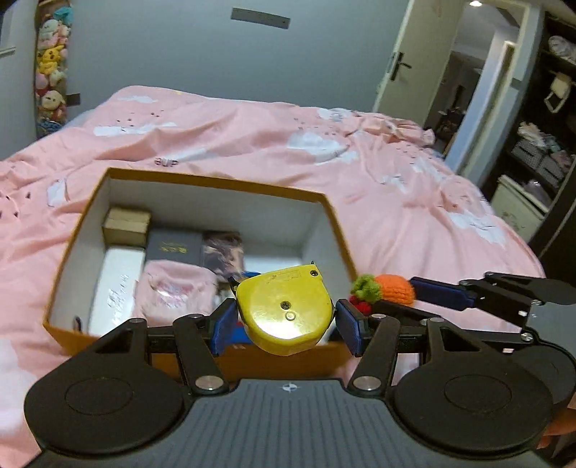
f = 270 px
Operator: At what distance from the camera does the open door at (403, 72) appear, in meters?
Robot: Estimated at 1.699 m.
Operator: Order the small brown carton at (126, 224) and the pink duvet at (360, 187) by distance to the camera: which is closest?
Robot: The small brown carton.
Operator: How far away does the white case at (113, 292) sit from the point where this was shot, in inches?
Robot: Its depth is about 10.3 in.
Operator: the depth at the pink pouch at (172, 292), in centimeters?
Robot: 26.6 cm, roughly.
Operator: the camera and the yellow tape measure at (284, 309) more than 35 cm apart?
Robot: No.
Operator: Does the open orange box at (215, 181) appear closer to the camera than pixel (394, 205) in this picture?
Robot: Yes.
